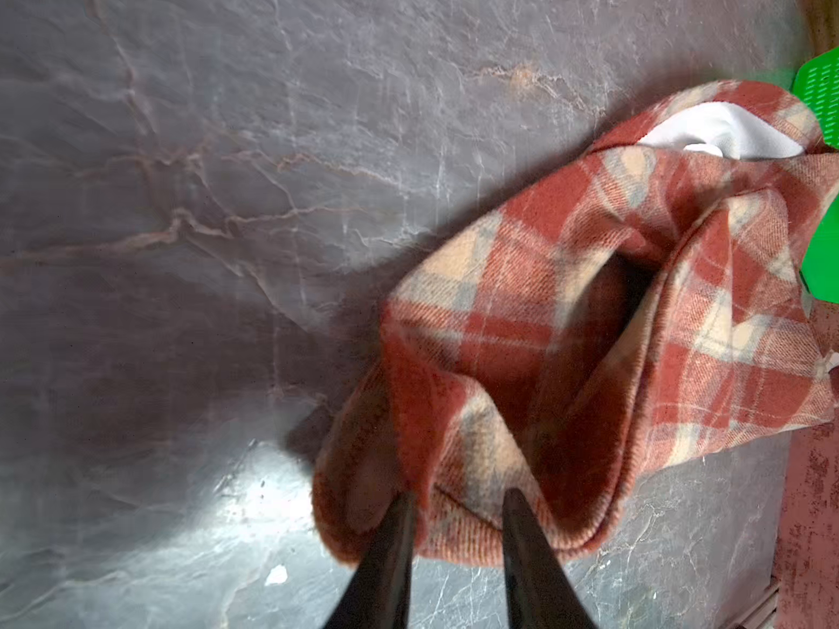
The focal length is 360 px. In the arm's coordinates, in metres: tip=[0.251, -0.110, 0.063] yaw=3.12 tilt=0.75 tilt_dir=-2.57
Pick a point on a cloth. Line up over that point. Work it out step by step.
Cloth: pixel (597, 340)
Going straight down, the gripper lands at: (421, 484)
Gap right in the picture ~ 0.134 m
Gap up in the picture ~ 0.022 m
Picture right, in the arm's axes = (cos(yaw), sin(yaw)) = (cos(3.12), sin(3.12)) = (-1.000, 0.022)
Picture up, in the arm's axes = (-sin(yaw), cos(yaw)) = (-0.022, -1.000)
Move = gap right * picture right + gap up * picture up = 0.134 * (-1.000, 0.022) + 0.022 * (-0.022, -1.000) = (-0.134, -0.019) m
Target = tip + move = (0.251, -0.110) + (-0.134, -0.019) = (0.117, -0.129) m
Length of the move = sqrt((-0.134)**2 + (-0.019)**2) = 0.135 m
Lined up before moving (within 0.02 m)? 0.135 >= 0.02, so no
